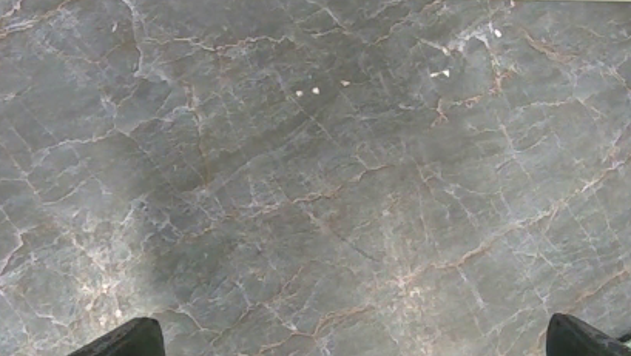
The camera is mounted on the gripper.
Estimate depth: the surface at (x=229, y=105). 290 millimetres
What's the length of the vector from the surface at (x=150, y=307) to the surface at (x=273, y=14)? 135 millimetres
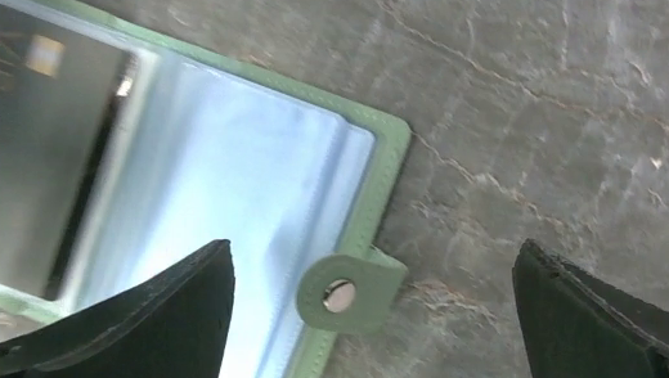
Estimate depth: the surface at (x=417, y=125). 178 millimetres
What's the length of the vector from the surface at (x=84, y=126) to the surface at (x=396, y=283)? 113 millimetres
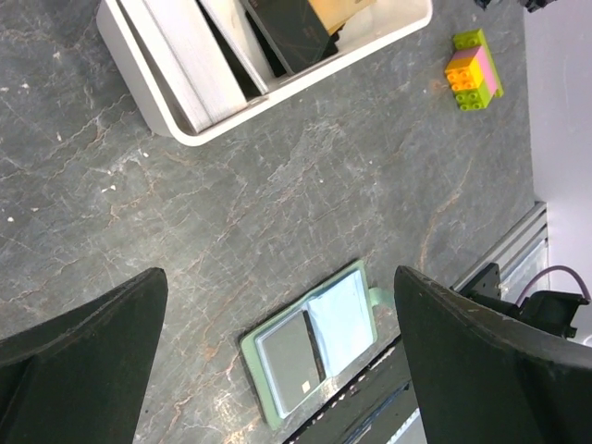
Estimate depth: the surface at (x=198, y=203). 301 millimetres
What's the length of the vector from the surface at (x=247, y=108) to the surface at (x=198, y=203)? 87 millimetres
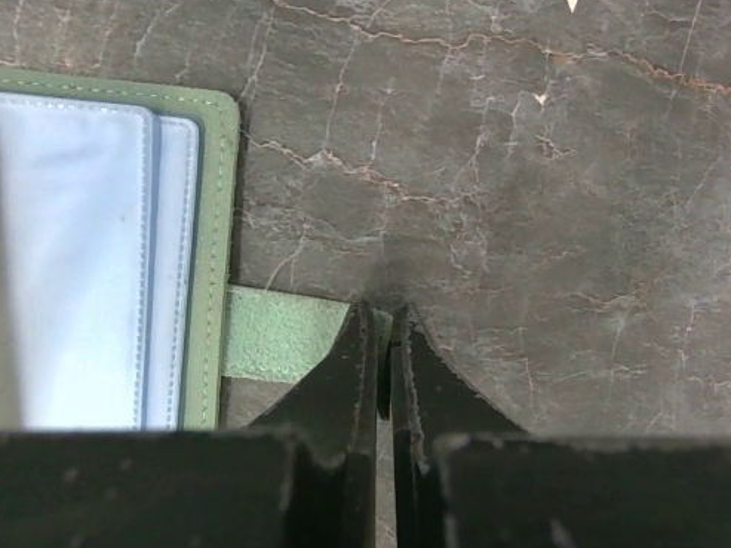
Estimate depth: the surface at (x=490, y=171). 154 millimetres
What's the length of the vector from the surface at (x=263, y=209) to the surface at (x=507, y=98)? 64 millimetres
